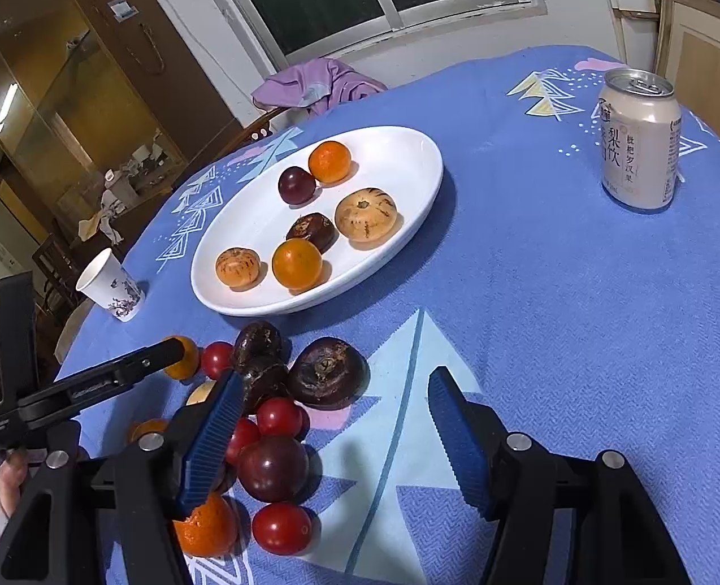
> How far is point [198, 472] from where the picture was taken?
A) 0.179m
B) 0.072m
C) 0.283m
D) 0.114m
B
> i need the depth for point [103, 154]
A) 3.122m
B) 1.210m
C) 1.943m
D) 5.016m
B
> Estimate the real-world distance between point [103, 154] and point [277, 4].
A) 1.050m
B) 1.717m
A
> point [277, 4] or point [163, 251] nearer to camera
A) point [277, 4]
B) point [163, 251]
B
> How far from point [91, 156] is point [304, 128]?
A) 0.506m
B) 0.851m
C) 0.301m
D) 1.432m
D
